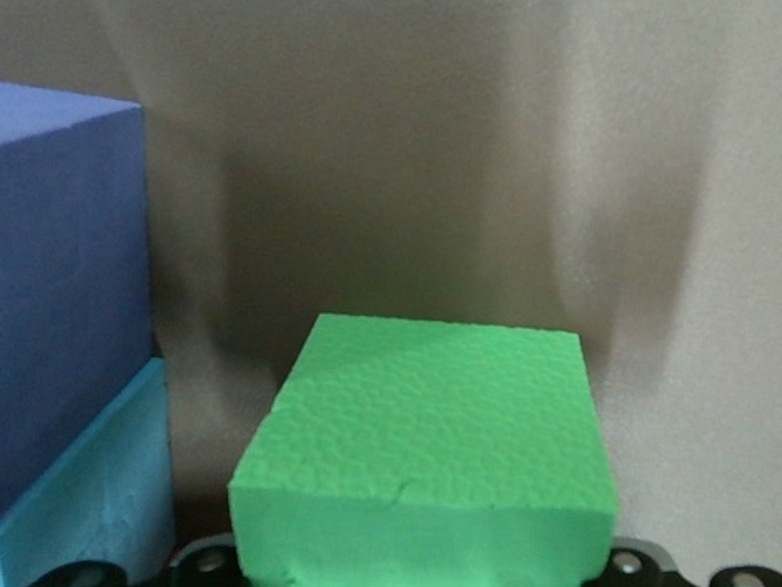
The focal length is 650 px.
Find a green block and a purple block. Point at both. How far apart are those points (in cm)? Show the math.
Green block: at (425, 499), depth ≈ 9.7 cm
Purple block: at (44, 258), depth ≈ 10.7 cm
Difference across the image ≈ 7.4 cm
Depth difference = 10.7 − 9.7 = 1.0 cm
Distance = √(difference across the image² + depth difference²) = √(7.4² + 1.0²) = 7.5 cm
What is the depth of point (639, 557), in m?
0.11
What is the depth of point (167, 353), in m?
0.15
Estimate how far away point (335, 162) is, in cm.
13.7
